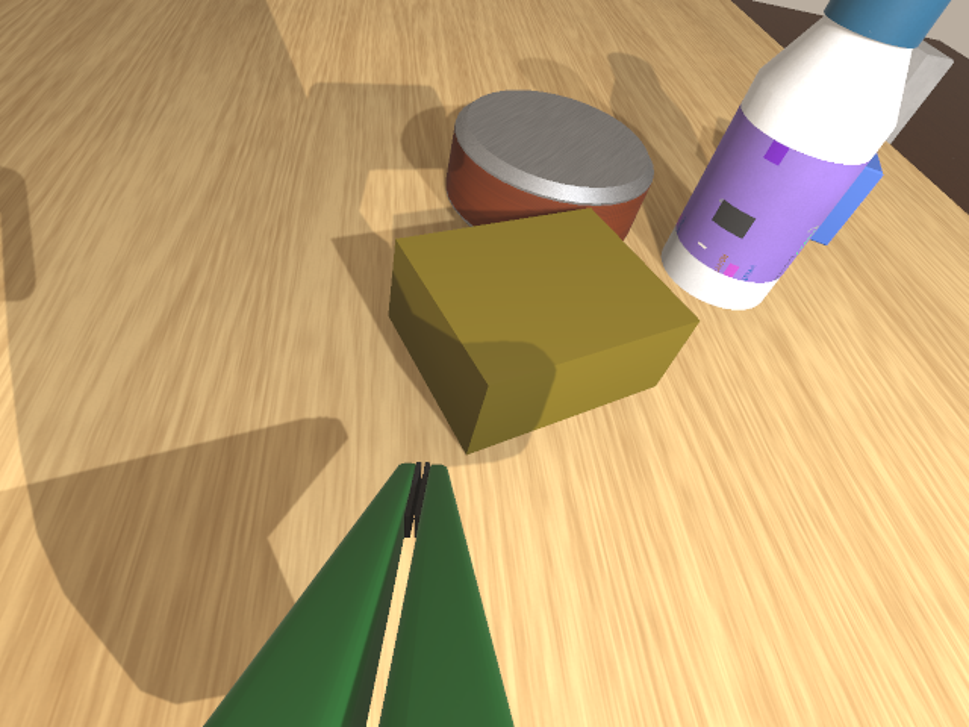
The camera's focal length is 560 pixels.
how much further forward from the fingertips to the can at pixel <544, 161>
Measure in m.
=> Approximately 0.122 meters
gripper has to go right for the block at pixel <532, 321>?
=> Yes
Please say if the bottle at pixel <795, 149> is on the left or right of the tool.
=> Right
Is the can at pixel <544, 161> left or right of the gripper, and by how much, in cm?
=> 3.6 centimeters to the right
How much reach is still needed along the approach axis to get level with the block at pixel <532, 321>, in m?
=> Approximately 0.047 meters
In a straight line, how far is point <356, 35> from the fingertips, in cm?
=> Approximately 32.2 centimeters
